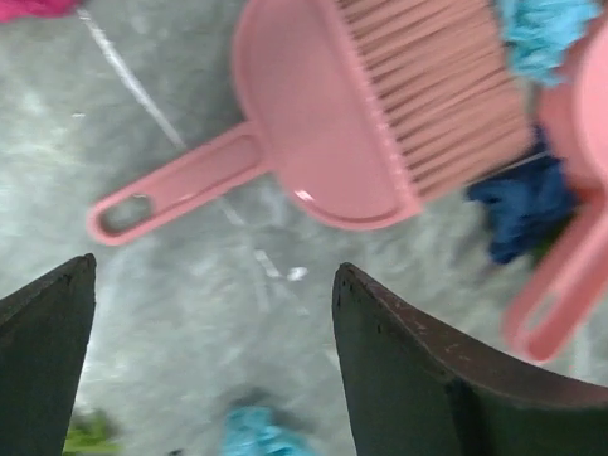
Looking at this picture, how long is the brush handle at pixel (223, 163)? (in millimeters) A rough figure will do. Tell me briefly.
around 83 millimeters

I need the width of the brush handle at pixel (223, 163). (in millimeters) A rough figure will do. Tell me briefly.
The brush handle at pixel (223, 163): about 22 millimeters.

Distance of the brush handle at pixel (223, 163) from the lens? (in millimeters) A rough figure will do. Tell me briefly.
Somewhere near 233 millimeters.

